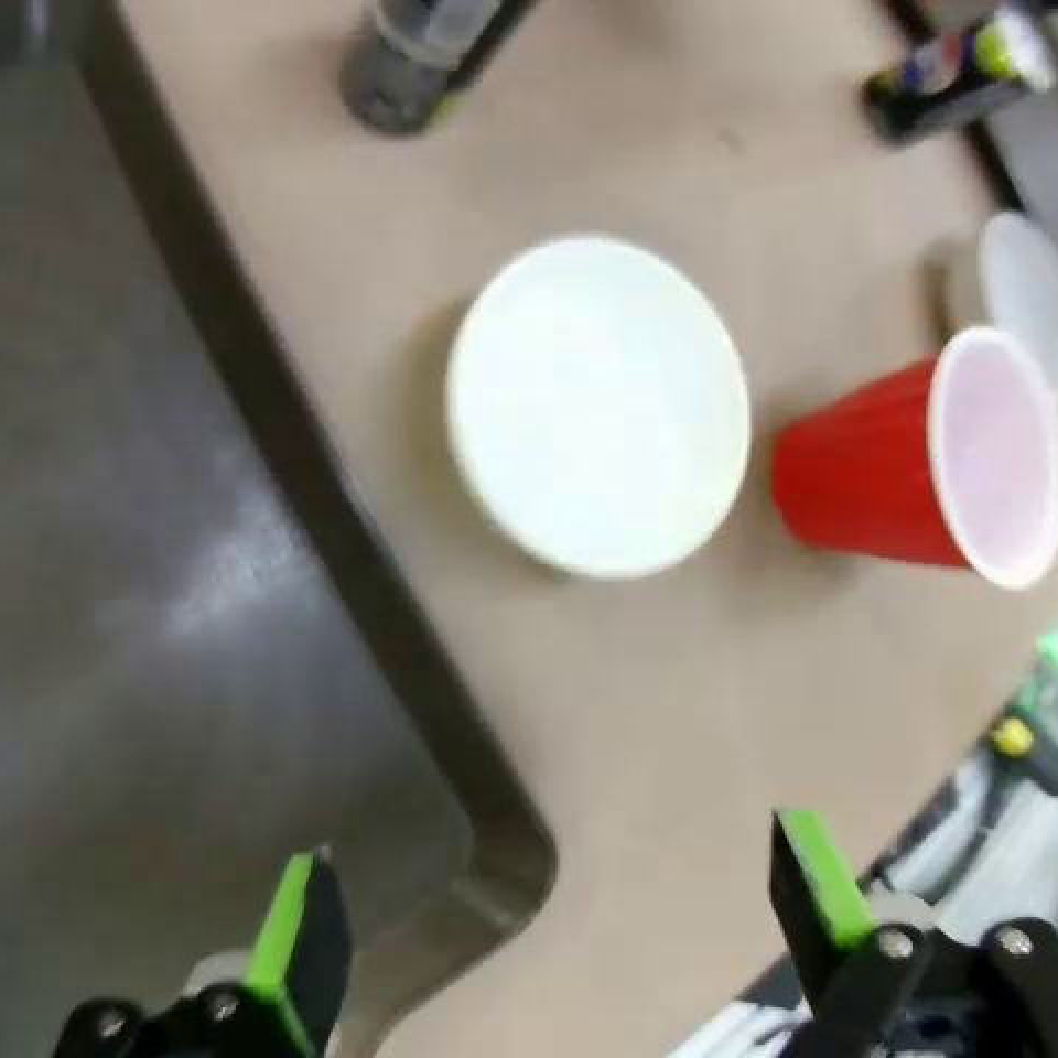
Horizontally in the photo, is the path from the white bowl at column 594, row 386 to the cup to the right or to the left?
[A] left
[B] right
[B] right
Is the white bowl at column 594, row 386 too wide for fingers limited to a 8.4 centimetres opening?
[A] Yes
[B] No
[A] Yes
